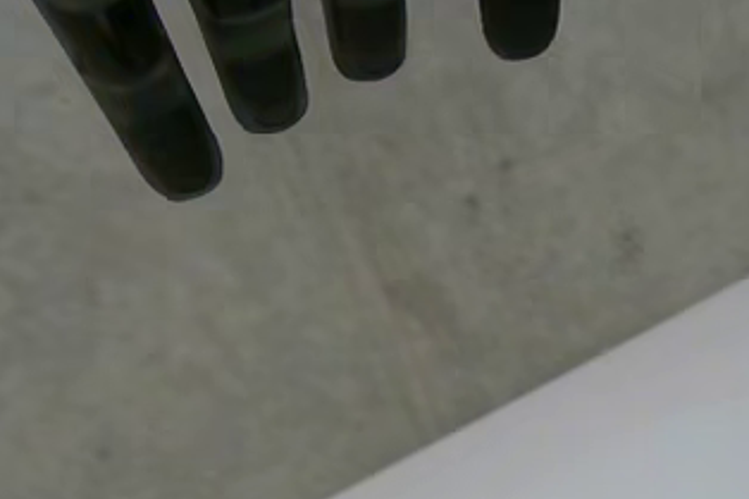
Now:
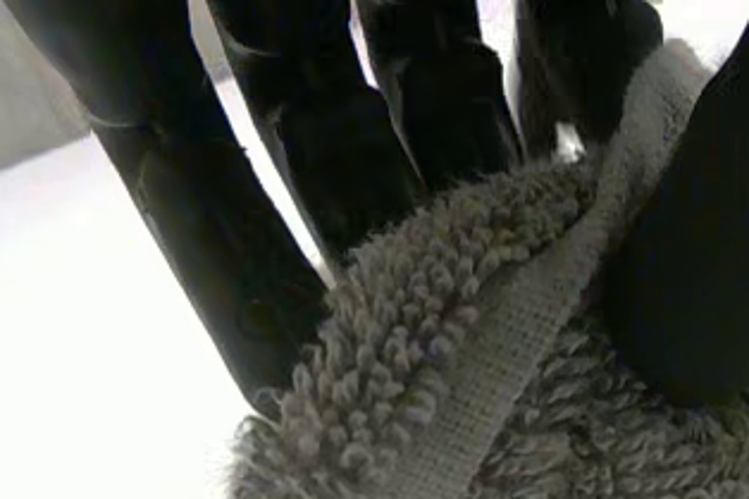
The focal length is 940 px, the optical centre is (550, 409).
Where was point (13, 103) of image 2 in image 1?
[378, 417]
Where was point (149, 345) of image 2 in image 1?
out of view
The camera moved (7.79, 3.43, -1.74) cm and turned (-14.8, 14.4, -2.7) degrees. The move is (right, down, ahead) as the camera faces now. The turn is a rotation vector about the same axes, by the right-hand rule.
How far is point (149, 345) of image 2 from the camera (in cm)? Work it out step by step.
Same point in image 1: out of view, so can't triangulate
Estimated depth: about 38.5 cm
